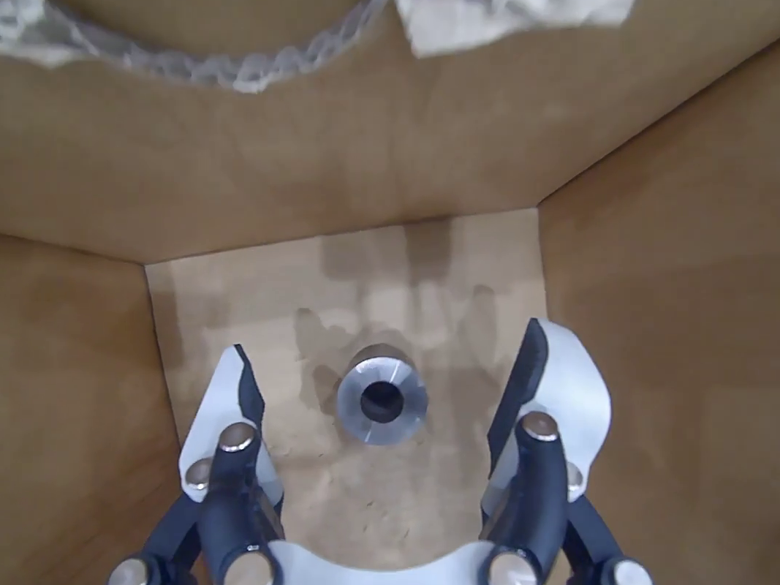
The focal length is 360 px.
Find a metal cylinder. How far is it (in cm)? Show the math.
Pixel: (380, 393)
Endpoints: (362, 441), (405, 354)
Apparent size = sqrt((405 - 362)**2 + (441 - 354)**2) = 97 px
True size ~ 4.1 cm
Depth = focal length * true size / apparent size = 360 * 4.1 / 97 = 15.2 cm
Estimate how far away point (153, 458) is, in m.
0.177
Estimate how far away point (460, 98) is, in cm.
8.7
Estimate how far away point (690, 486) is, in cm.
11.6
